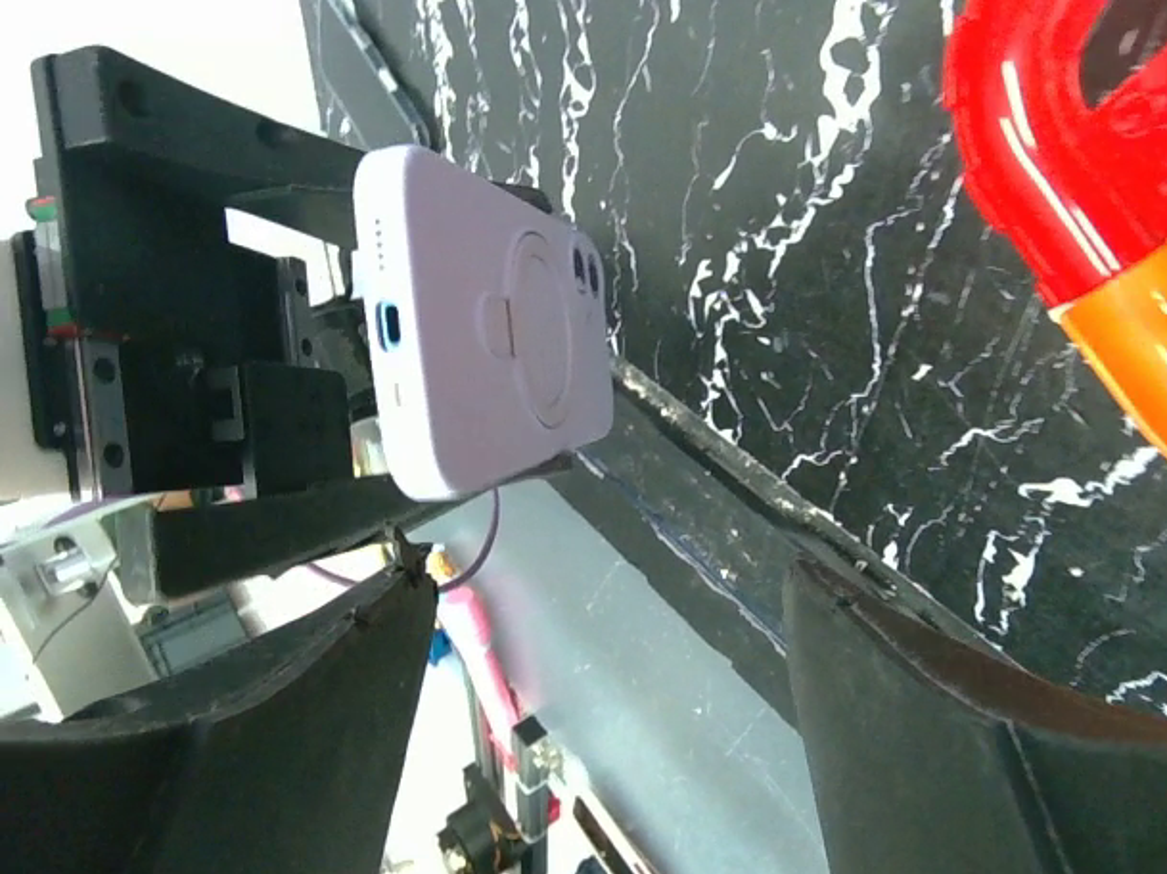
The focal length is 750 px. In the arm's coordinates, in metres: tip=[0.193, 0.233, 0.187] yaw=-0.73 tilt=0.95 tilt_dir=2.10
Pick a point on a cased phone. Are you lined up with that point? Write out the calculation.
Cased phone: at (483, 288)
Where the gripper would land if it went straight down: (1047, 341)
Error right in the picture ≈ -0.063 m
Error up in the picture ≈ 0.036 m
Picture right, in the arm's axes = (cos(yaw), sin(yaw)) = (cos(-0.73), sin(-0.73)) = (0.745, -0.667)
Picture up, in the arm's axes = (-sin(yaw), cos(yaw)) = (0.667, 0.745)
Move = error right · picture right + error up · picture up = -0.063 · (0.745, -0.667) + 0.036 · (0.667, 0.745) = (-0.023, 0.069) m
New position = tip + move = (0.193, 0.233) + (-0.023, 0.069) = (0.170, 0.302) m
Distance to move = √((-0.023)² + 0.069²) = 0.073 m
Lined up (within 0.02 m)? 0.073 ≥ 0.02, so no
